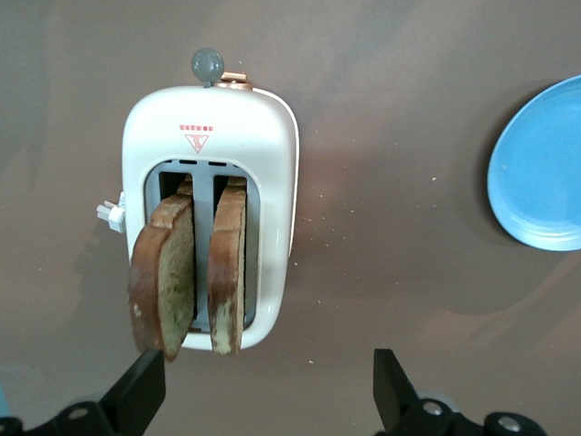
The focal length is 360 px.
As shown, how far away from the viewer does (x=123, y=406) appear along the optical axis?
4.50 inches

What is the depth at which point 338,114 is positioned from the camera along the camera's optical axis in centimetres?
40.3

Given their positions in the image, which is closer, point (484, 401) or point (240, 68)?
point (240, 68)

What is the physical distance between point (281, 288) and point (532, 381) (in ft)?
1.505

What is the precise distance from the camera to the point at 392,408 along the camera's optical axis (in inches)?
4.67

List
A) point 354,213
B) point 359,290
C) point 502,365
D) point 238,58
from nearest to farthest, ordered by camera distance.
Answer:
point 238,58, point 354,213, point 359,290, point 502,365

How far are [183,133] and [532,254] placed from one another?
1.467ft

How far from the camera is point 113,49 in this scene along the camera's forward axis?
38.9 centimetres

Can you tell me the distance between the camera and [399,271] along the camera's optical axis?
46.3 cm

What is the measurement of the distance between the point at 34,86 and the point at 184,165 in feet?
0.905

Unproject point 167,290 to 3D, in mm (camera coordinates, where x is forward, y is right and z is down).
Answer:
(236, -82, 49)

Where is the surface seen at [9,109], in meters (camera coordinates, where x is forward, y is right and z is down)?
(0.413, -0.326, -0.126)

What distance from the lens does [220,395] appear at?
0.540m

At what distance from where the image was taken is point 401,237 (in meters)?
0.448

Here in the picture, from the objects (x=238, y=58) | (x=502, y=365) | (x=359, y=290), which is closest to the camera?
(x=238, y=58)

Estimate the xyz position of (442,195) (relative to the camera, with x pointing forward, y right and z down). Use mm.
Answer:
(429, 185, -27)

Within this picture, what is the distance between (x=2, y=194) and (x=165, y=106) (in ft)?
1.119

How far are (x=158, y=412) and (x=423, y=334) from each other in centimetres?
42.6

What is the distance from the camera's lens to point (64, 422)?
9.9 centimetres

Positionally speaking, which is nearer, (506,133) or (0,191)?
(506,133)

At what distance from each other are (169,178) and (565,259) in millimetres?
490

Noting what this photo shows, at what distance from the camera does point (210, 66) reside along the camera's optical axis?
10.32 inches

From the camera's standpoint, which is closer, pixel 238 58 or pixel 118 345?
pixel 238 58
